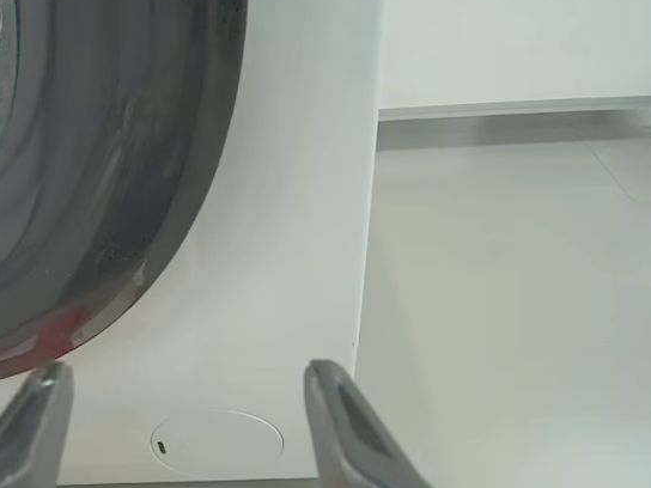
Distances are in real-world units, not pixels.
pixel 220,75–pixel 469,75 distance: 0.76 m
pixel 433,107 to pixel 312,340 dist: 0.66 m
deeper object, pixel 220,75 vs pixel 608,20: pixel 608,20
pixel 469,75 camera range: 0.97 m
additional distance pixel 433,107 beyond pixel 336,43: 0.69 m
depth of pixel 312,340: 0.42 m
